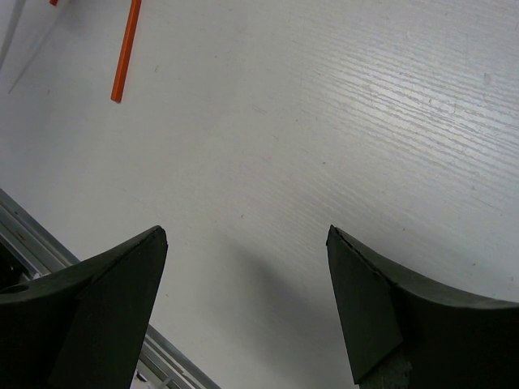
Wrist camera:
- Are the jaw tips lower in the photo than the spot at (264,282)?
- no
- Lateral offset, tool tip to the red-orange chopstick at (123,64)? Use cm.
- 11.3 centimetres left
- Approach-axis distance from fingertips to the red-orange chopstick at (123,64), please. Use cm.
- 18.2 centimetres
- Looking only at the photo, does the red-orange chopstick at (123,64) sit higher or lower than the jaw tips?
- higher
